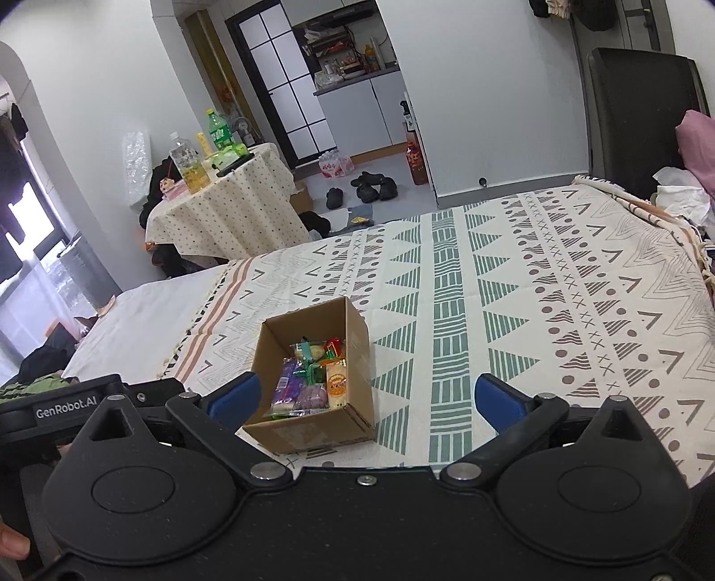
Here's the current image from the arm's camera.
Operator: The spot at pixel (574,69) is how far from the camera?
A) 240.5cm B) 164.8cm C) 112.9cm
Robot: C
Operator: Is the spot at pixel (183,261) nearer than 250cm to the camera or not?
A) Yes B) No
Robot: A
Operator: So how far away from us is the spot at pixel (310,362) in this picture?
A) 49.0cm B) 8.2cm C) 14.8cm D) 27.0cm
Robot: A
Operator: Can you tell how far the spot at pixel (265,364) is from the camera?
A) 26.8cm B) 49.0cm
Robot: B
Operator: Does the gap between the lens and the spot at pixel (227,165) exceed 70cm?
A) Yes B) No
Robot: A
